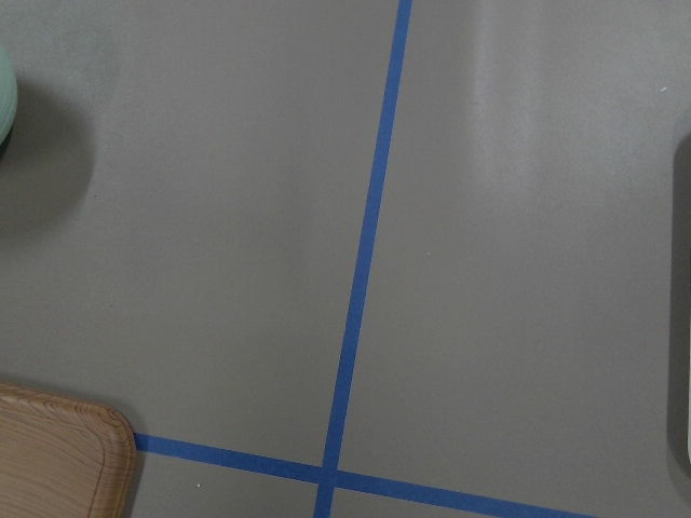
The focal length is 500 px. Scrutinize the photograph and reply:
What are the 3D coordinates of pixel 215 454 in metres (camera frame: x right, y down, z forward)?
(-0.082, 0.122, 0.317)

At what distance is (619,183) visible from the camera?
13.78 inches

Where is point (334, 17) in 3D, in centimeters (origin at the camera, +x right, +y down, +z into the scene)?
(-0.9, -18.8, 38.7)

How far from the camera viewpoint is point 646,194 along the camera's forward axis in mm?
348

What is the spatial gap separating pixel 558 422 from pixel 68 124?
1.310ft

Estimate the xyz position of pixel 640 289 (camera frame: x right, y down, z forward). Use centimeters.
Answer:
(19.6, 1.8, 33.3)

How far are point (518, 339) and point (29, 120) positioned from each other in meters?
0.38

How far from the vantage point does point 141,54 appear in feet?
1.26

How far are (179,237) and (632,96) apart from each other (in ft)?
1.12

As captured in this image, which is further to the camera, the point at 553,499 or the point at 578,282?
the point at 578,282

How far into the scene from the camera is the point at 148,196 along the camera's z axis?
357 mm

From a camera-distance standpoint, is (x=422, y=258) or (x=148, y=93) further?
(x=148, y=93)

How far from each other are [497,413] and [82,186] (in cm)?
32.5

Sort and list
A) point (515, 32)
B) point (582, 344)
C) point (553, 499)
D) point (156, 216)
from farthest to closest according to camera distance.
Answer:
1. point (515, 32)
2. point (156, 216)
3. point (582, 344)
4. point (553, 499)

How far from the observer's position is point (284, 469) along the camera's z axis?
314 mm

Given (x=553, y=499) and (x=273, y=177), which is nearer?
(x=553, y=499)

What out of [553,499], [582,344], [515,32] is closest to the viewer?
[553,499]

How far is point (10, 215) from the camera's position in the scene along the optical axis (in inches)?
14.02

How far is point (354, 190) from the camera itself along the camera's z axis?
35.4cm

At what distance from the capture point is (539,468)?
310 millimetres

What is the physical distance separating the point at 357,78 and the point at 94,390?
0.932 feet

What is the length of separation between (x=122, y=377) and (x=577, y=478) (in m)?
0.29

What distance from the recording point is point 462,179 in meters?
0.35
